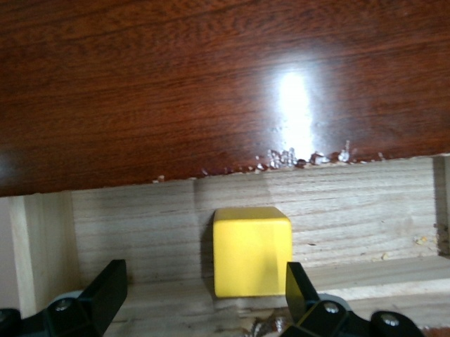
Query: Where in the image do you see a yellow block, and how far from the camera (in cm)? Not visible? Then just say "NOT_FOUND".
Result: (252, 250), 17 cm
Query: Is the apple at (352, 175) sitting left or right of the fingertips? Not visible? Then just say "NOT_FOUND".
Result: NOT_FOUND
